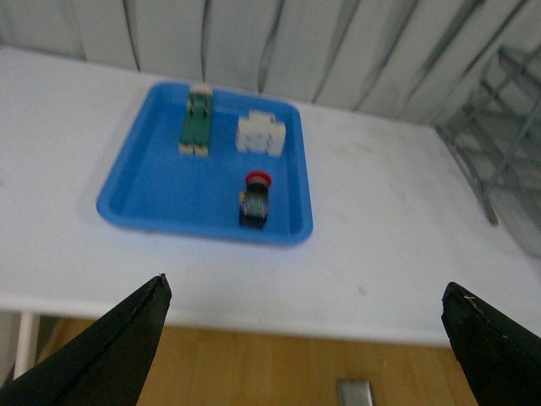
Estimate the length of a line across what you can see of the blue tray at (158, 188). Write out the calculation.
Actual size ≈ 26.1 cm
Edge pixels: (120, 151), (306, 174)
Size in the image = √((306 − 120)² + (174 − 151)²) = 187 px
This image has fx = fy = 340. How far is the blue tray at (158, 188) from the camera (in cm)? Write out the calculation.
Distance = focal length × actual size / size in the image = 340 × 26.1 / 187 = 47.5 cm
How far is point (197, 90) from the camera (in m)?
0.567
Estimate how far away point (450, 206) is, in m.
0.573
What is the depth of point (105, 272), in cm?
37.1
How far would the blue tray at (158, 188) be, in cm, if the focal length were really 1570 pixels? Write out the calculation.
Distance = focal length × actual size / size in the image = 1570 × 26.1 / 187 = 219.1 cm
